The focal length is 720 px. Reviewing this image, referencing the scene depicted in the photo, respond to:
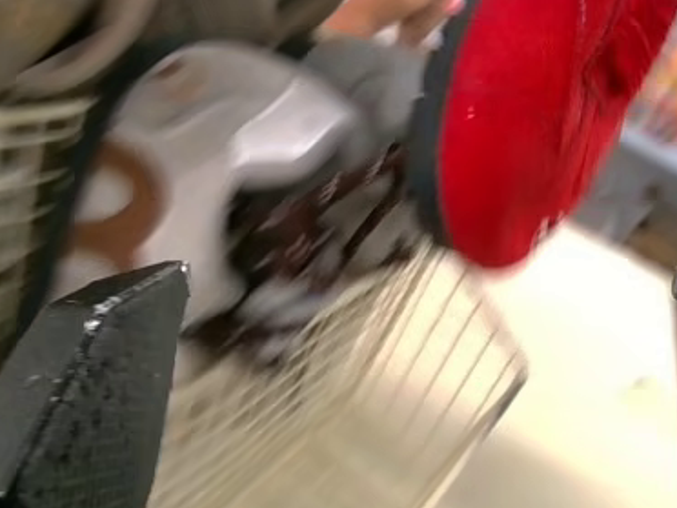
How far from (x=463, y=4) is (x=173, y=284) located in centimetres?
9.6

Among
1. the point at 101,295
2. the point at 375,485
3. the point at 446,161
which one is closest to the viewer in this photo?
the point at 101,295

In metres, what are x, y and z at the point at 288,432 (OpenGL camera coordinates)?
(-0.026, -0.096, -0.392)

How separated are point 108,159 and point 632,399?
0.50 m

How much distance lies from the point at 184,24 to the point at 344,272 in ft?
0.32

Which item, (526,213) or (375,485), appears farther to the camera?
(375,485)

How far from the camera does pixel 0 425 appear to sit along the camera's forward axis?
2.48 inches

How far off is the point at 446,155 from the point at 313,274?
0.07 meters

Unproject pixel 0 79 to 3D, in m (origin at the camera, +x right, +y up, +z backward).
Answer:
(-0.082, 0.043, -0.177)

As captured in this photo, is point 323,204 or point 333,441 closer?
point 323,204

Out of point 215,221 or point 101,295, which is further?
point 215,221

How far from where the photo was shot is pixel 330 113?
187 millimetres

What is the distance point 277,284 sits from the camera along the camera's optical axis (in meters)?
0.20

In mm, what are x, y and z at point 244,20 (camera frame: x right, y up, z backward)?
(-30, 76, -234)

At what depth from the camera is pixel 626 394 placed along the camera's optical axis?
567 millimetres

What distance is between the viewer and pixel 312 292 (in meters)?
0.21

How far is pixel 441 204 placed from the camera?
6.19 inches

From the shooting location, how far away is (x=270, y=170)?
7.12 inches

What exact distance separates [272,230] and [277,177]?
1.5 cm

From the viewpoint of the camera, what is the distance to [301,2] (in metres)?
0.26

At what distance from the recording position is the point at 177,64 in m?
0.19

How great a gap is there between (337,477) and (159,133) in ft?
0.83

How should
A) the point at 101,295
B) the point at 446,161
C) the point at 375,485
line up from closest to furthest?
the point at 101,295
the point at 446,161
the point at 375,485
